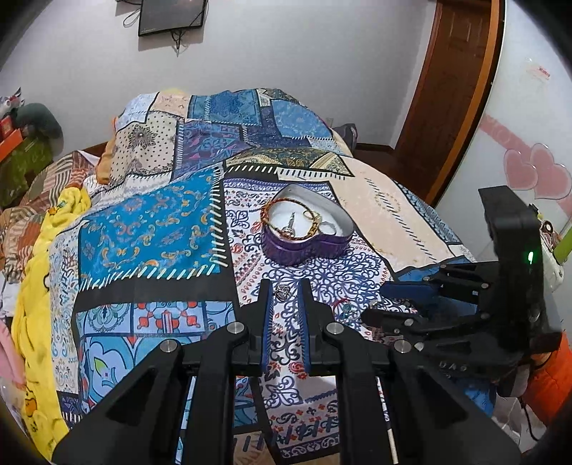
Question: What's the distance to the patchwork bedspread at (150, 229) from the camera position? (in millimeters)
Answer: 229 millimetres

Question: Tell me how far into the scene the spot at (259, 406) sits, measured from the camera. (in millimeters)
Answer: 125 millimetres

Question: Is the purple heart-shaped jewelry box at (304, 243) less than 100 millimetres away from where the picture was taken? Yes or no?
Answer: No

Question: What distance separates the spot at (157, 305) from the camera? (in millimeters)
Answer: 158 millimetres

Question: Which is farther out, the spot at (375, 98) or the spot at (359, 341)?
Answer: The spot at (375, 98)

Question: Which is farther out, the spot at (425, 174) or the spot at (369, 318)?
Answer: The spot at (425, 174)

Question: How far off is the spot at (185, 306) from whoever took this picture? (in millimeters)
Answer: 166 millimetres

